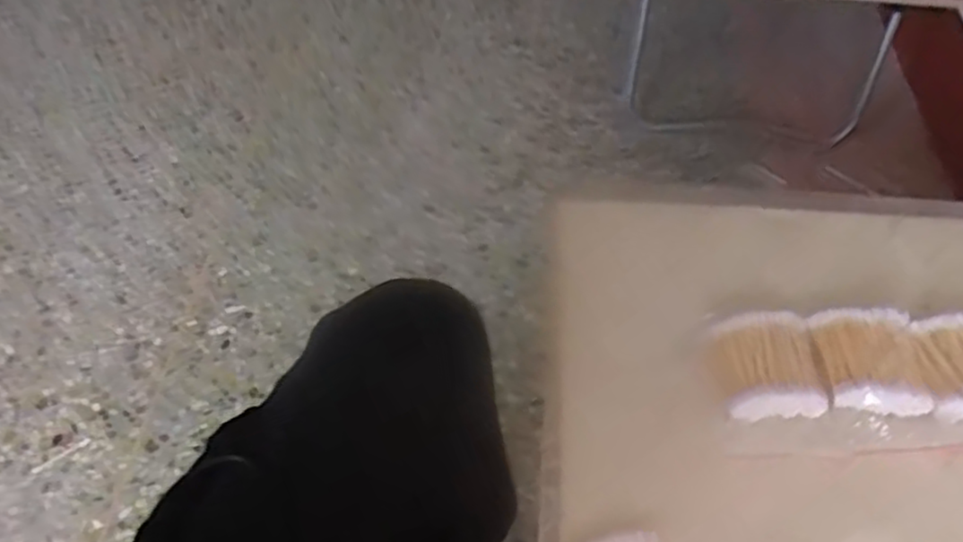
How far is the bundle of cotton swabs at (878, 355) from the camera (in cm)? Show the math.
Edges: (809, 318), (933, 409)
Real span ≈ 10.4 cm
Span in pixels = sqrt((933 - 809)^2 + (409 - 318)^2) = 154 px
Focal length ≈ 710 px
Depth = focal length * real span / span in pixels = 710 * 10.4 / 154 = 47.9 cm
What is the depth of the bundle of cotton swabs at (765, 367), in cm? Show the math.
Edges: (705, 367), (817, 367)
Real span ≈ 7.6 cm
Span in pixels = 817 - 705 = 112 px
Depth = focal length * real span / span in pixels = 710 * 7.6 / 112 = 48.2 cm
